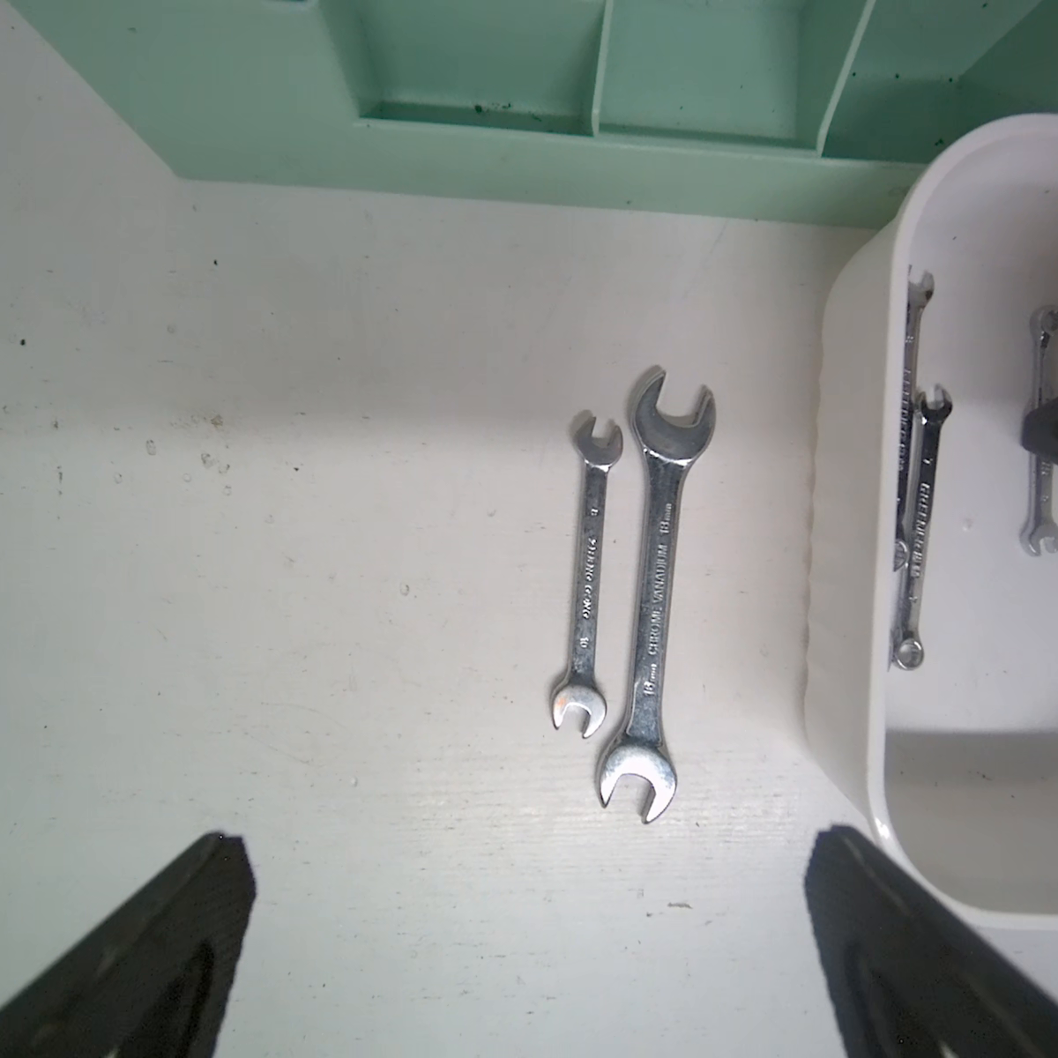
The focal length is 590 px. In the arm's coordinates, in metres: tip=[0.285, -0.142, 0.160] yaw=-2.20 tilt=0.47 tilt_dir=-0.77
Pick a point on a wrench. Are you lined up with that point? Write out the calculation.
Wrench: at (575, 696)
Going straight down, the gripper lands at: (509, 650)
Offset right in the image: about 0.027 m
Offset up in the image: about -0.017 m
Image right, in the arm's axes = (cos(yaw), sin(yaw)) = (cos(-2.20), sin(-2.20)) = (-0.589, -0.808)
Image up, in the arm's axes = (-sin(yaw), cos(yaw)) = (0.808, -0.589)
Move = offset right * image right + offset up * image up = 0.027 * (-0.589, -0.808) + (-0.017) * (0.808, -0.589) = (-0.030, -0.012) m
Goal = tip + move = (0.285, -0.142) + (-0.030, -0.012) = (0.255, -0.154) m
Distance to move = sqrt((-0.030)^2 + (-0.012)^2) = 0.032 m
Lined up (within 0.02 m)? 0.032 >= 0.02, so no
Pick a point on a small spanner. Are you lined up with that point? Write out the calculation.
Small spanner: at (934, 409)
Going straight down, the gripper lands at: (509, 650)
Offset right in the image: about 0.182 m
Offset up in the image: about 0.094 m
Image right, in the arm's axes = (cos(yaw), sin(yaw)) = (cos(-2.20), sin(-2.20)) = (-0.589, -0.808)
Image up, in the arm's axes = (-sin(yaw), cos(yaw)) = (0.808, -0.589)
Move = offset right * image right + offset up * image up = 0.182 * (-0.589, -0.808) + 0.094 * (0.808, -0.589) = (-0.031, -0.202) m
Goal = tip + move = (0.285, -0.142) + (-0.031, -0.202) = (0.254, -0.344) m
Distance to move = sqrt((-0.031)^2 + (-0.202)^2) = 0.204 m
Lined up (within 0.02 m)? 0.204 >= 0.02, so no
